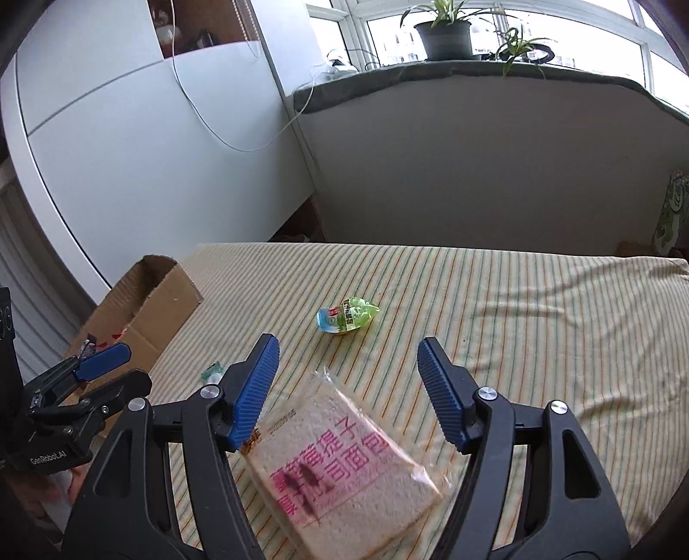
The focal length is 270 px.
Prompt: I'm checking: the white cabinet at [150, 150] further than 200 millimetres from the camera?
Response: Yes

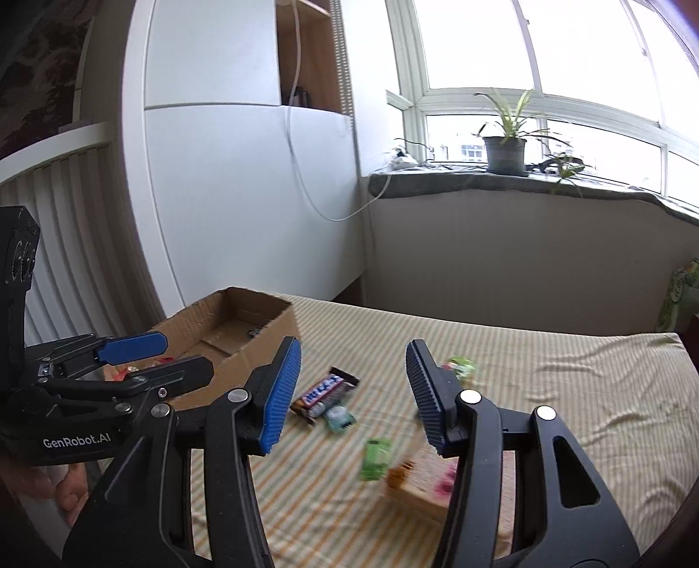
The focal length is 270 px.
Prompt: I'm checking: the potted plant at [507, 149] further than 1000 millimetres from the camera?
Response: No

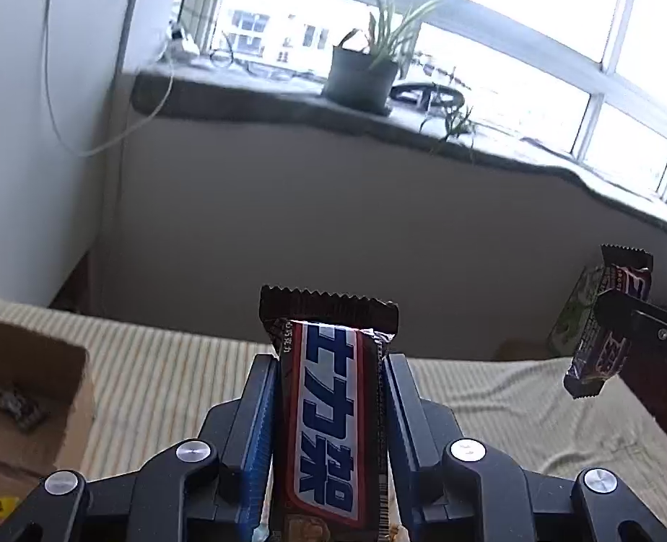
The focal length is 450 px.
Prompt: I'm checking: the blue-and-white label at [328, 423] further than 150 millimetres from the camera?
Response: No

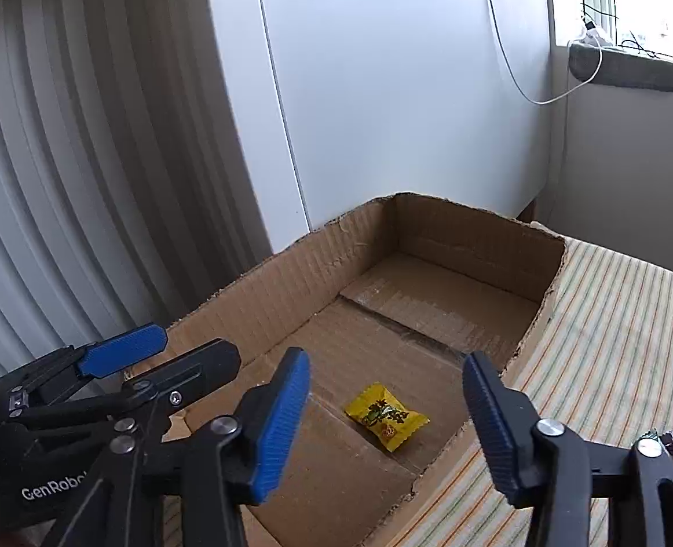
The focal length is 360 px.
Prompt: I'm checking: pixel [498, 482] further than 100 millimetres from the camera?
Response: No

